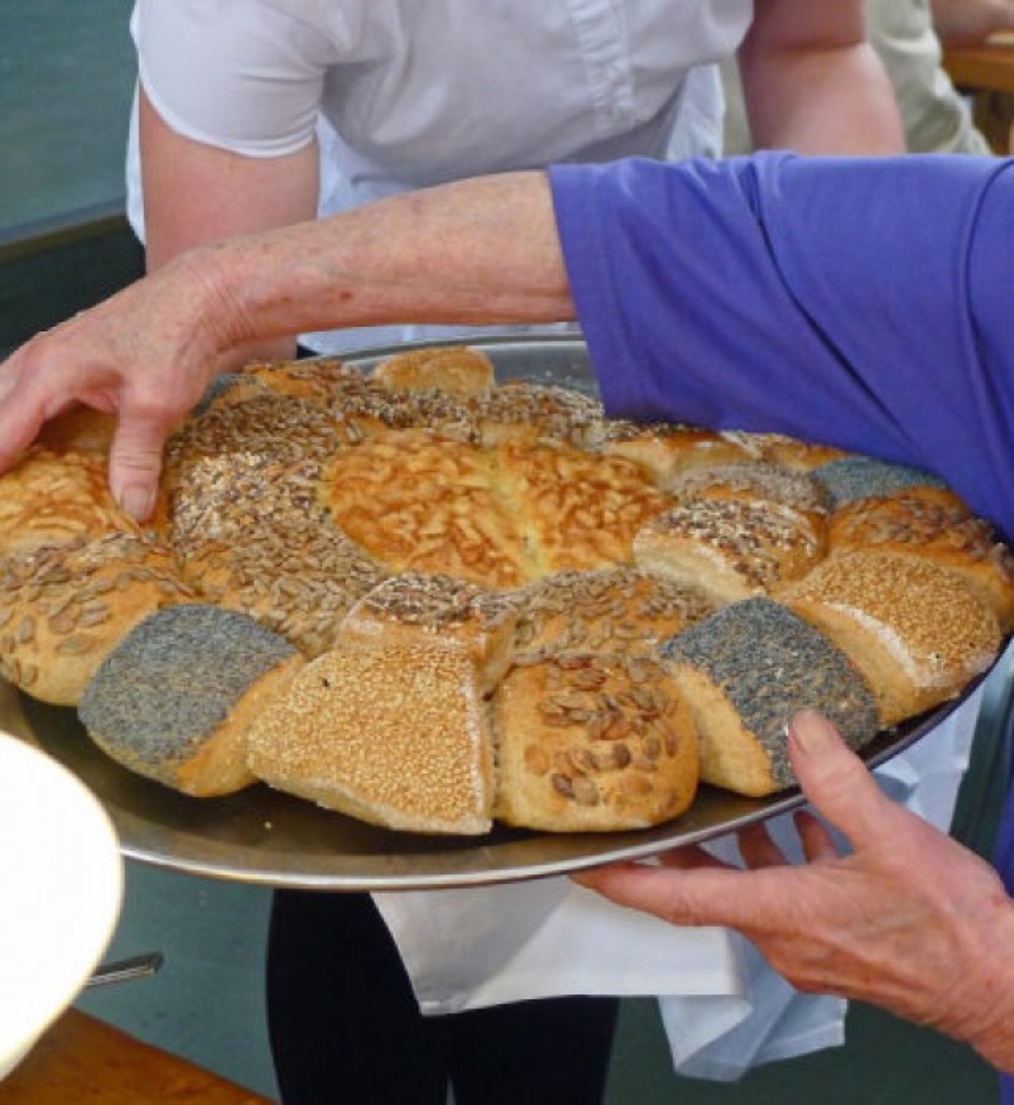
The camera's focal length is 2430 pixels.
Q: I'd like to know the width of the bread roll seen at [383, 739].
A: 9.5 centimetres.
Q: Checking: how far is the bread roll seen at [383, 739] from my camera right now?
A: 97.6 centimetres.
